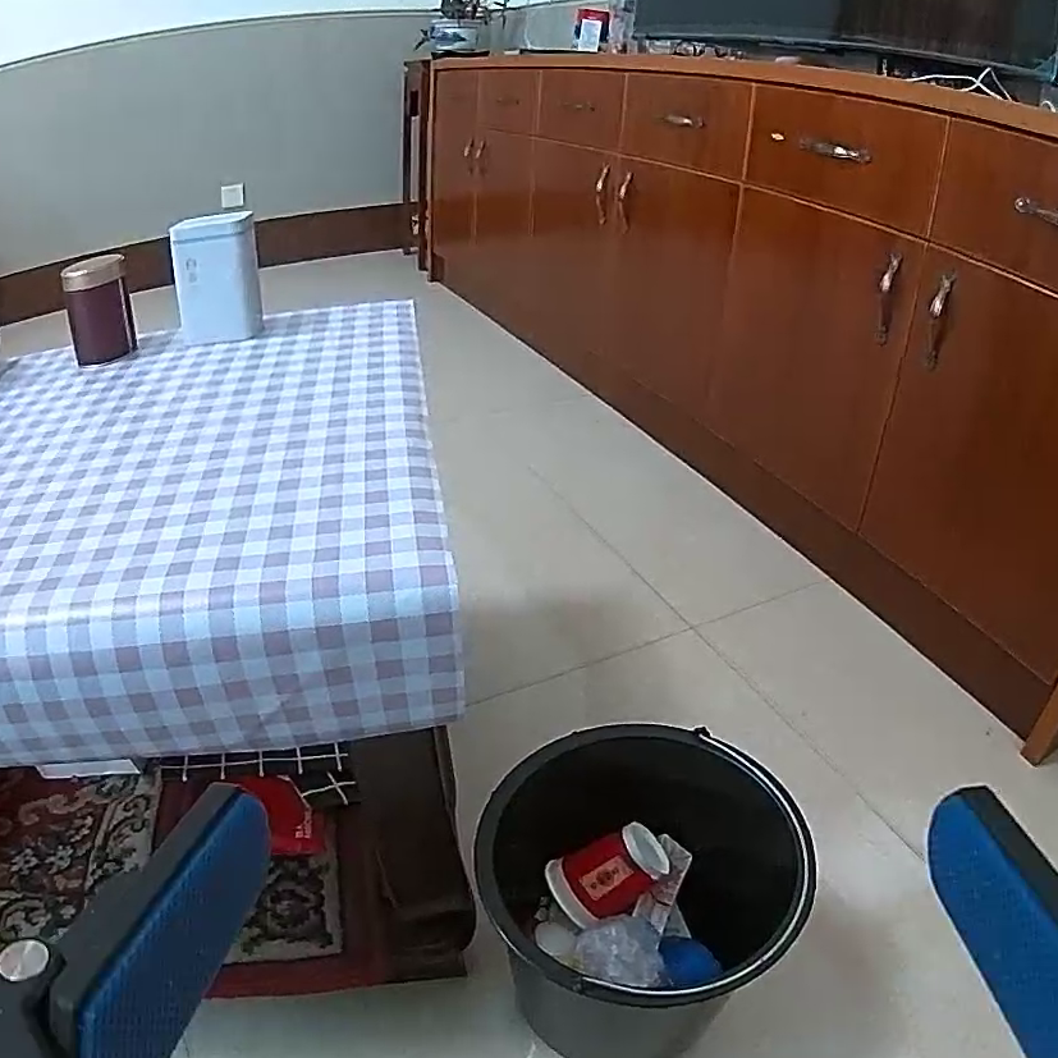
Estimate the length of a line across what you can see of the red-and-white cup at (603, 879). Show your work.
True size ≈ 9.6 cm
Edges: (556, 902), (665, 849)
Size in the image = √((665 − 556)² + (902 − 849)²) = 121 px
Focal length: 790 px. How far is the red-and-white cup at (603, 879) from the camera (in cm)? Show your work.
Distance from the camera = focal length × true size / size in the image = 790 × 9.6 / 121 = 62.7 cm
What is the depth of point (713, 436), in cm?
139.7
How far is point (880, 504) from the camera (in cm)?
107.6
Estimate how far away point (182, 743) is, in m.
0.41
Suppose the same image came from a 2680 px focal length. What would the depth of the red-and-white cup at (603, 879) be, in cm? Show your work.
Distance from the camera = focal length × true size / size in the image = 2680 × 9.6 / 121 = 212.6 cm
